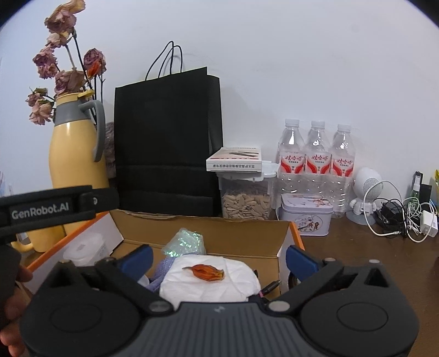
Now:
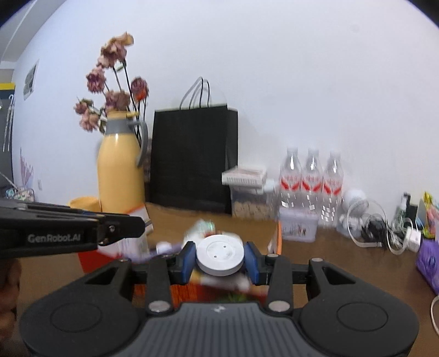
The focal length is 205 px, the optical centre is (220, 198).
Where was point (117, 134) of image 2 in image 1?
[68, 123]
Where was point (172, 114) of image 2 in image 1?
[136, 88]
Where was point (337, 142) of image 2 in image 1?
[344, 113]
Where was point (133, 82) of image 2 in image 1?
[86, 56]
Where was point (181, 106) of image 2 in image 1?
[147, 77]
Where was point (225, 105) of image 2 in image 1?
[204, 68]
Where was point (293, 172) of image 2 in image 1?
[293, 149]
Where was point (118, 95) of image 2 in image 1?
[70, 74]
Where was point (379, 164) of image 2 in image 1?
[390, 139]
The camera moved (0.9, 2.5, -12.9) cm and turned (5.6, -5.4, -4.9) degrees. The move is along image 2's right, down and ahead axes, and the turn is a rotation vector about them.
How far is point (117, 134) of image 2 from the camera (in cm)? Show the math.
In image 1: (68, 123)
Lens distortion: too large to triangulate
Depth by eye ≈ 48.3 cm
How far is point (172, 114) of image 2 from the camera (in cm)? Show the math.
In image 1: (136, 88)
Lens distortion: too large to triangulate
Depth by eye ≈ 56.6 cm
